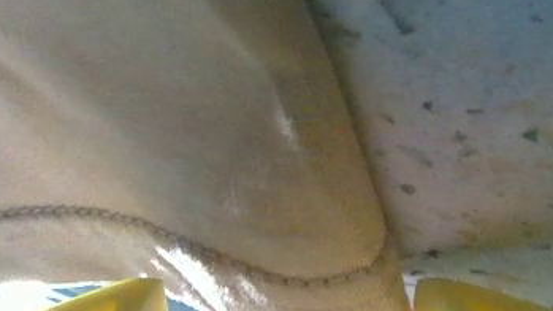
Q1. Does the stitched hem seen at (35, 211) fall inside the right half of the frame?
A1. no

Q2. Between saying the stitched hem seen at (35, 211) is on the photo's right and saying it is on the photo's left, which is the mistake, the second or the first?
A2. the first

